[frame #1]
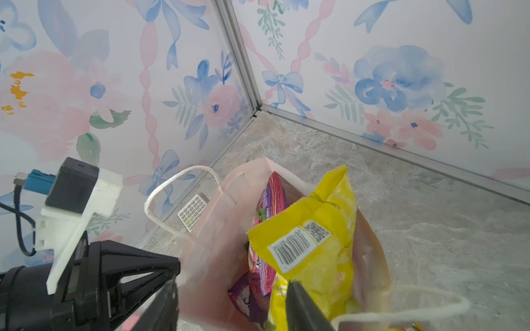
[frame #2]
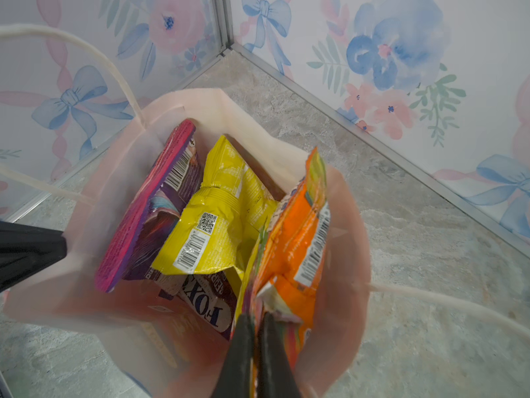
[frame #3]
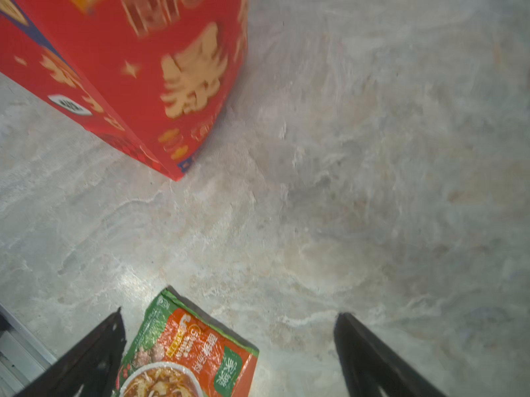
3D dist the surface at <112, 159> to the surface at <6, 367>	27.9 centimeters.
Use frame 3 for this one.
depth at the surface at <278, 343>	26.0 centimeters.
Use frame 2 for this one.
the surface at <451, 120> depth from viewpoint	38.2 centimeters.
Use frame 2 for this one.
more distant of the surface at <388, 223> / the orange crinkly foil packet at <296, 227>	The surface at <388, 223>.
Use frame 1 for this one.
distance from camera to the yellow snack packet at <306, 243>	15.7 centimeters.
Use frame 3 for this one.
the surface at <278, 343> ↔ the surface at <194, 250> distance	14.0 centimeters.
